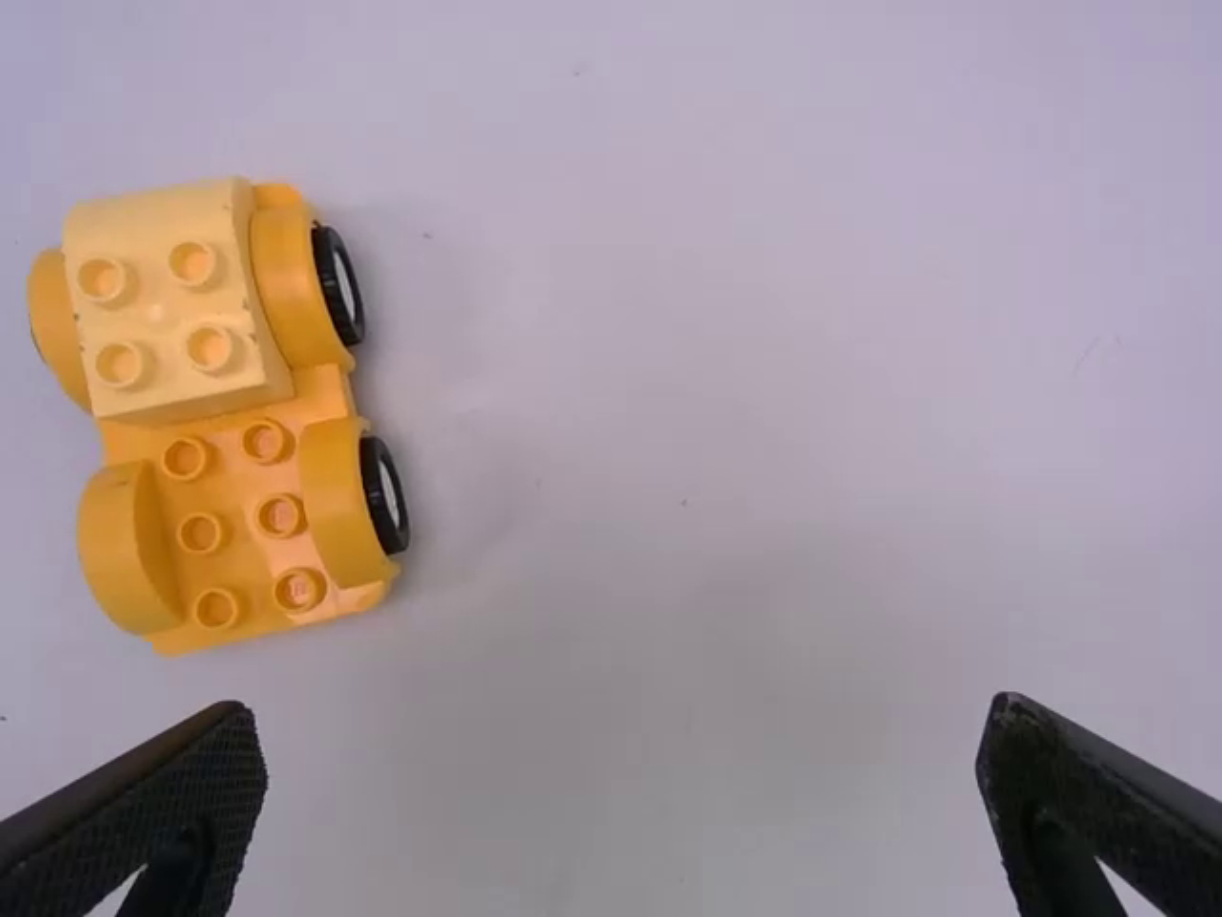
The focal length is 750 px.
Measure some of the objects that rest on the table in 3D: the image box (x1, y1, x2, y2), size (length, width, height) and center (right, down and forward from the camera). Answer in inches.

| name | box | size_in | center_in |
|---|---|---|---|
| yellow toy car | [29, 178, 409, 653] | [3.6, 2.3, 1.6] | [-3.1, -0.3, 6.2] |

